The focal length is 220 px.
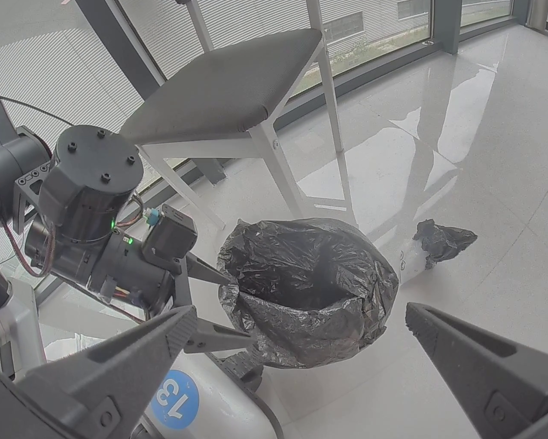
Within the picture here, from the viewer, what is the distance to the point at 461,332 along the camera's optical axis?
5.6cm

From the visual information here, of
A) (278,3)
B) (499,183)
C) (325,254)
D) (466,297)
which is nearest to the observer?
(325,254)

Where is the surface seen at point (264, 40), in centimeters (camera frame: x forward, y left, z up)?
(40.9, 3.2, 39.9)

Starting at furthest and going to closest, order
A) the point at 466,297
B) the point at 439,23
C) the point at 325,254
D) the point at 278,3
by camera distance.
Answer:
the point at 439,23 → the point at 278,3 → the point at 466,297 → the point at 325,254

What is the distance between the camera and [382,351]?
429 mm

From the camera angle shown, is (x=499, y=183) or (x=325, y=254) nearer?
(x=325, y=254)

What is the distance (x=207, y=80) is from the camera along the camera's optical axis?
0.363 m

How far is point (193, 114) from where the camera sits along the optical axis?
0.296 meters

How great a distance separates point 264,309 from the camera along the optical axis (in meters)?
0.290

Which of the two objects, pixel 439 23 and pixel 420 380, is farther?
pixel 439 23

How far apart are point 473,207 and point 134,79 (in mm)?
1028

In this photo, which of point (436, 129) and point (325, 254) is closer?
point (325, 254)

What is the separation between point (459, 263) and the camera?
439 millimetres

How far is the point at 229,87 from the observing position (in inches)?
12.15

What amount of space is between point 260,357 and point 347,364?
0.912ft

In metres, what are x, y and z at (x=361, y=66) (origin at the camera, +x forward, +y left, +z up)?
(0.884, -0.420, 0.749)

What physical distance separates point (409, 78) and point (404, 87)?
0.108 meters

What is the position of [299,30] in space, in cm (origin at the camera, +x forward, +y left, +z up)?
(39.8, -4.7, 42.7)

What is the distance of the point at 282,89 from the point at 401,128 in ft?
2.144

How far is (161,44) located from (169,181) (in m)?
0.485

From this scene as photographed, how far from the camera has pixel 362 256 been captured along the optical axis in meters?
0.306

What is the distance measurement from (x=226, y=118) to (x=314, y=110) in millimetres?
783

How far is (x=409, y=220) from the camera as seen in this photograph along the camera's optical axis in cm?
54.6
